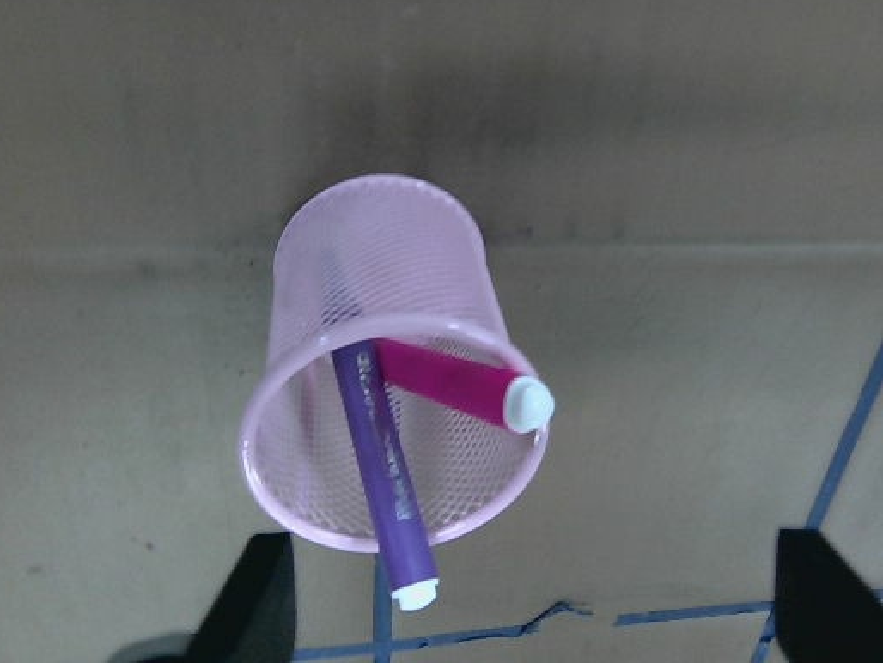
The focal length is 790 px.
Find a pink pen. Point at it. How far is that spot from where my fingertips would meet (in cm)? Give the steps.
Where the fingertips would meet: pixel (538, 539), depth ≈ 16.0 cm
Pink pen: pixel (512, 401), depth ≈ 21.6 cm
Ahead = object depth - fingertip depth = 21.6 - 16.0 = 5.6 cm
Right of the fingertips ≈ -0.3 cm
Down from the fingertips ≈ -1.7 cm
Distance = √(ahead² + right² + down²) = √(5.6² + (-0.3)² + (-1.7)²) = 5.9 cm
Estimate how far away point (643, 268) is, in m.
0.366
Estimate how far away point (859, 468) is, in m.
0.457
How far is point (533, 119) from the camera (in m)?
0.324
